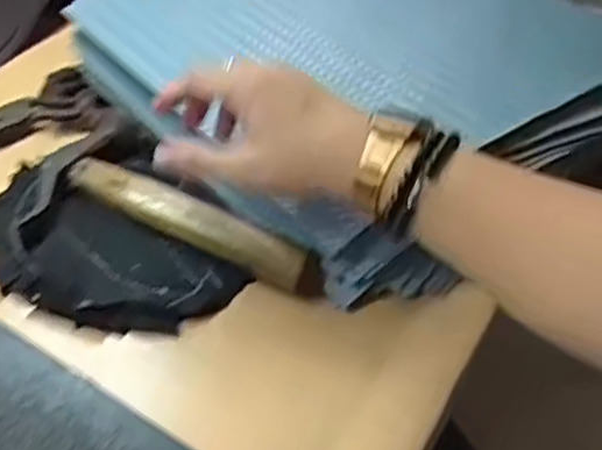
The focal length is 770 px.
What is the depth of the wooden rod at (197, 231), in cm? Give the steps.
Endpoints: (77, 164), (322, 285)
Real size ≈ 18.7 cm
Size in the image = √((322 - 77)² + (285 - 164)²) = 273 px
Depth = focal length × real size / size in the image = 770 × 18.7 / 273 = 52.7 cm
